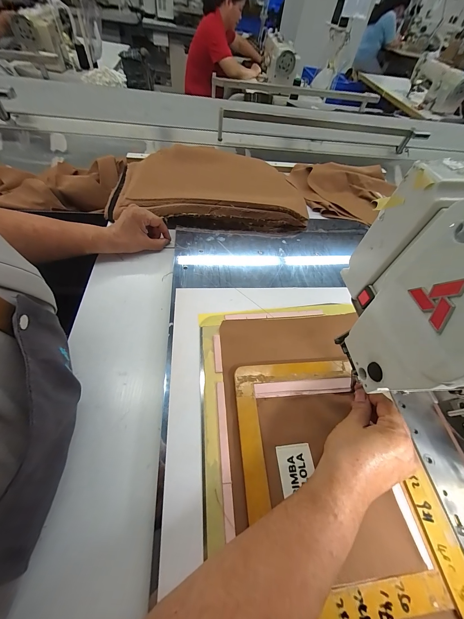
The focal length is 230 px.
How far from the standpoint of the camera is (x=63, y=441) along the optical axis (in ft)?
0.74

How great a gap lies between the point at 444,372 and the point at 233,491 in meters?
0.23

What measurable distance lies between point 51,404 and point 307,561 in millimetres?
250

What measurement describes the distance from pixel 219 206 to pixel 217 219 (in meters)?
0.03

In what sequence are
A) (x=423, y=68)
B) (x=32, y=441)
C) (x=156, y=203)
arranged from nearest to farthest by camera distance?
(x=32, y=441), (x=156, y=203), (x=423, y=68)

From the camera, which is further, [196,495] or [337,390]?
[337,390]

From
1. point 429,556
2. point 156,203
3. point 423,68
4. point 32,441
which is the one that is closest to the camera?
point 32,441

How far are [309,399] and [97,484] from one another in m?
0.27

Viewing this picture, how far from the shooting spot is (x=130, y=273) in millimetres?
435

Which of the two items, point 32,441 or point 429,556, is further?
point 429,556

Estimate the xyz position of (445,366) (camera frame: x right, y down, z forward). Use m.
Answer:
(0.141, 0.037, 0.154)

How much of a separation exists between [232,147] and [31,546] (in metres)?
1.08

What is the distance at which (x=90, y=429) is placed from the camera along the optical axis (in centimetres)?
28.9

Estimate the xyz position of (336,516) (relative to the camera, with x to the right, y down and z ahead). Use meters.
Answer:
(0.087, 0.173, 0.196)

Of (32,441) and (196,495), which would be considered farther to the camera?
(196,495)

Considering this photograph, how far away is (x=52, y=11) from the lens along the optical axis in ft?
3.83

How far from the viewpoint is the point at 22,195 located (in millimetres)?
620

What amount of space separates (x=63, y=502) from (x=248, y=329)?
0.964ft

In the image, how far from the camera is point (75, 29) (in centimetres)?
135.2

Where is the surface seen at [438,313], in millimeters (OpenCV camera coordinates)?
(139, 3, 158)

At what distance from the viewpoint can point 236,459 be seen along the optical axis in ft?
0.87

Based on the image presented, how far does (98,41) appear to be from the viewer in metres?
1.22

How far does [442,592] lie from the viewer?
21.7cm
